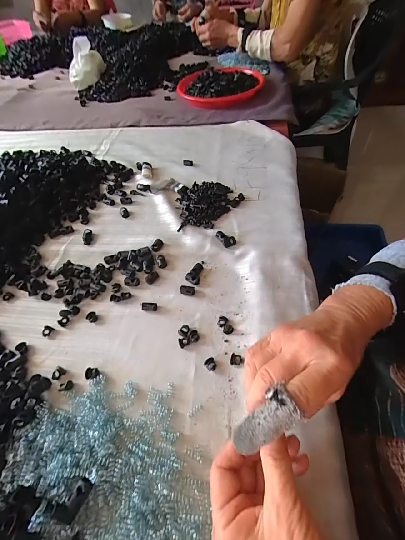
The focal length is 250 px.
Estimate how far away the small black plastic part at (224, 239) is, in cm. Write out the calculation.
Edge pixels: (215, 235), (236, 244)
Physical size ≈ 3.5 cm
Apparent size = √((236 − 215)² + (244 − 235)²) = 23 px
Depth = focal length × physical size / apparent size = 250 × 3.5 / 23 = 38.0 cm
